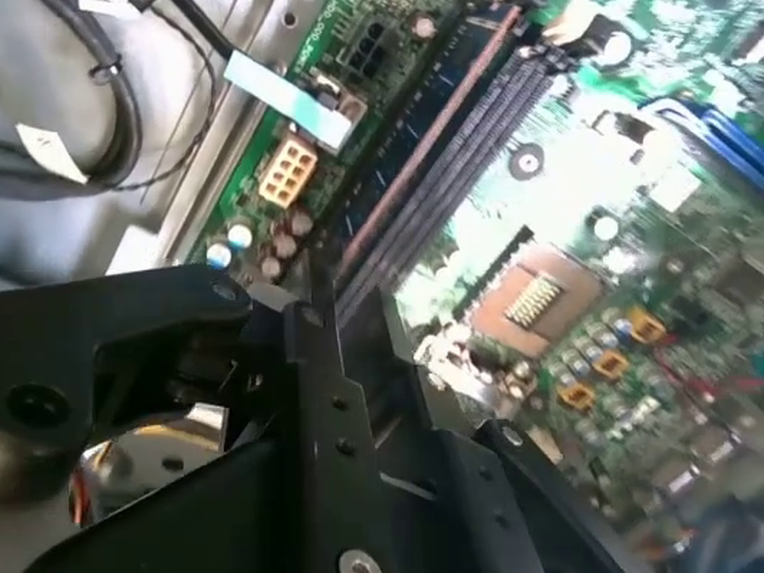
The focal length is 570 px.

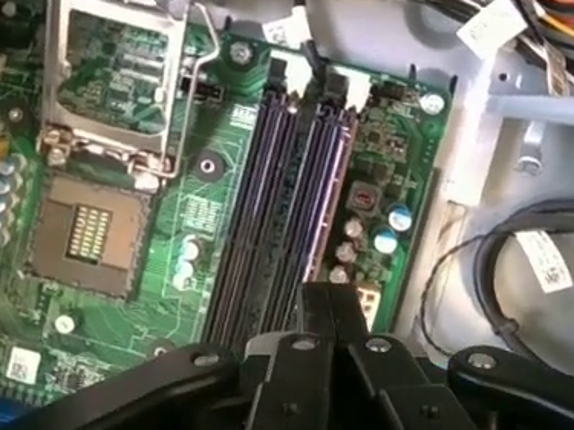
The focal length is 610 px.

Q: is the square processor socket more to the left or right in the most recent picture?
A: left
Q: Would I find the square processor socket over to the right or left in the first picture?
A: right
